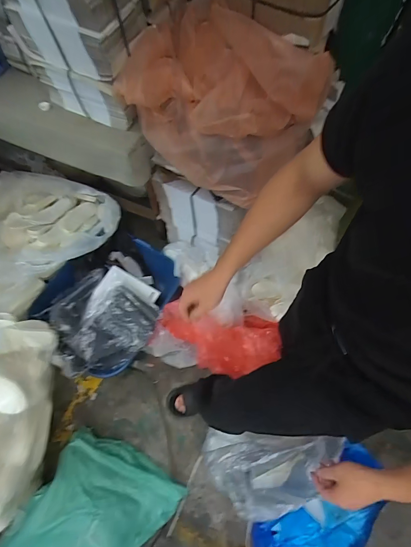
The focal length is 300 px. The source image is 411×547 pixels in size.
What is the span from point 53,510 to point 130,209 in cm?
119.8

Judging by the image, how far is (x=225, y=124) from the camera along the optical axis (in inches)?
33.06

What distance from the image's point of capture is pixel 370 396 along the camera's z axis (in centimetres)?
50.3

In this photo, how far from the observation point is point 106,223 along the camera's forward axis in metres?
1.440

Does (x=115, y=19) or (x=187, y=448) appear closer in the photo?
(x=115, y=19)

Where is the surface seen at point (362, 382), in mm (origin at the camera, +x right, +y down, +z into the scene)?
(270, 188, 510)

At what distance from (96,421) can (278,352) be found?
0.827 meters

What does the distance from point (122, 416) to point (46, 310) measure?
564mm

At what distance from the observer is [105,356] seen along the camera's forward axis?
4.057 feet

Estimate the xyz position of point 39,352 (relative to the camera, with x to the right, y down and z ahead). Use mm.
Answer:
(-615, 293, 1134)

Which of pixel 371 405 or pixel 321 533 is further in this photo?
pixel 321 533

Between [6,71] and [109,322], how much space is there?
0.978 metres

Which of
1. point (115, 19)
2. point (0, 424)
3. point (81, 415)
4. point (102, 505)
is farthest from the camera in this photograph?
point (81, 415)

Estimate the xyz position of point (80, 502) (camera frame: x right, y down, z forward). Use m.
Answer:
(-0.417, 0.769, 1.023)

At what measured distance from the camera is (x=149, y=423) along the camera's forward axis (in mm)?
1312

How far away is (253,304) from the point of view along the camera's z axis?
1.351 metres

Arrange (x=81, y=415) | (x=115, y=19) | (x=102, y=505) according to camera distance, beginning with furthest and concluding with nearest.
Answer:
(x=81, y=415) → (x=102, y=505) → (x=115, y=19)

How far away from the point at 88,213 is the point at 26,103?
0.543m

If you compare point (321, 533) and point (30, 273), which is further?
point (30, 273)

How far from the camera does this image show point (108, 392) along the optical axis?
1.356 m

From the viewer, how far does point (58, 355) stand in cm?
116.6

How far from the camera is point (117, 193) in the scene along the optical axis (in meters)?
1.707

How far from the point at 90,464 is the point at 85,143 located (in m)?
1.172
